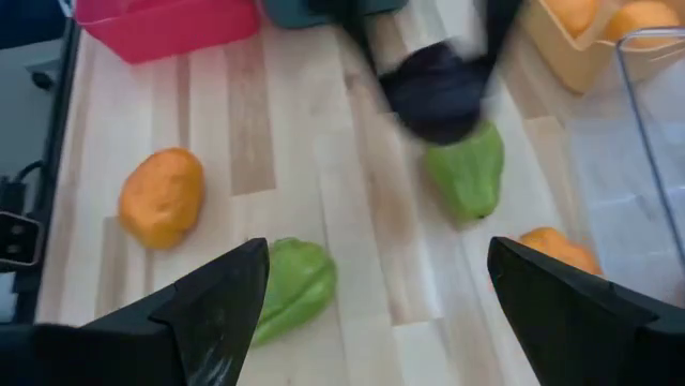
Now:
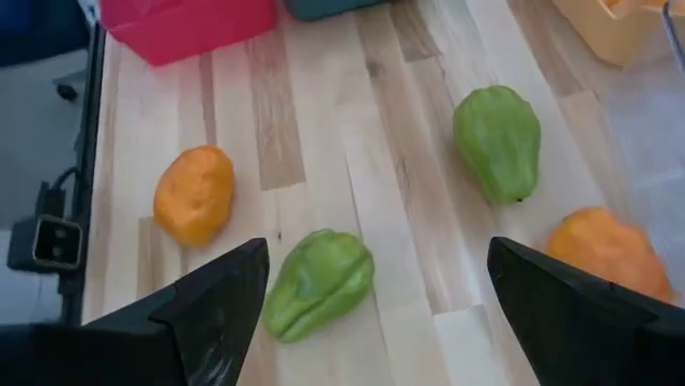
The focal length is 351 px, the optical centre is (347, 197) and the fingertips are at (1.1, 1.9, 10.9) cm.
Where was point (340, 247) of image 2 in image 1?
[304, 256]
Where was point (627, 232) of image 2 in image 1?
[576, 252]
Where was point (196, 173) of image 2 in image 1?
[165, 175]
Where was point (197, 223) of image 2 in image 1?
[163, 225]
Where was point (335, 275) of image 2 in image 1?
[298, 283]
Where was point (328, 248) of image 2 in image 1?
[292, 256]
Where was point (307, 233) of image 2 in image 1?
[273, 240]
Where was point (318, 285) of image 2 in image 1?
[281, 293]
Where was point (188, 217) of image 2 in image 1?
[155, 219]
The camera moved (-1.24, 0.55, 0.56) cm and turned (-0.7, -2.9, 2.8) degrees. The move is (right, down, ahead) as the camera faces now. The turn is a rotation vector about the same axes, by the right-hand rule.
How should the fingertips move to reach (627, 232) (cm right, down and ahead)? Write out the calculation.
Match in image 1: (576, 252)
Lens distortion: small
Corrected for the turn = (576, 252) rotated by (0.7, 2.9, -2.8) degrees = (604, 237)
Disparity in x = 604 - 627 = -23 px
Pixels from centre = 604 - 347 = 257 px
Depth = (focal length * move right - pixels from centre * move ahead) / disparity = (351 * (-1.24) - 257 * 0.56) / (-23) = (-435.24 - 143.92) / (-23) = -579.16 / (-23) = 25.2 cm
Right of the camera: about 20.5 cm
Down from the camera: about 2.5 cm
Offset = (right, down, depth) - fingertips = (20.5, 2.5, 25.2) - (1.1, 1.9, 10.9) = (19.4, 0.6, 14.3) cm
Between the fingers? no
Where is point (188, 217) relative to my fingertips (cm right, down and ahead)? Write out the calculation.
Match in image 1: (155, 219)
Lens distortion: small, but the parallax is too slight for a reliable depth
Depth by eye: about 29.5 cm
Right of the camera = (x - centre x) * depth / focal length = (188 - 347) * 29.5 / 351 = -13.4 cm
Down from the camera = (y - centre y) * depth / focal length = (217 - 197) * 29.5 / 351 = 1.7 cm
Offset = (right, down, depth) - fingertips = (-13.4, 1.7, 29.5) - (1.1, 1.9, 10.9) = (-14.5, -0.2, 18.6) cm
Between the fingers? no
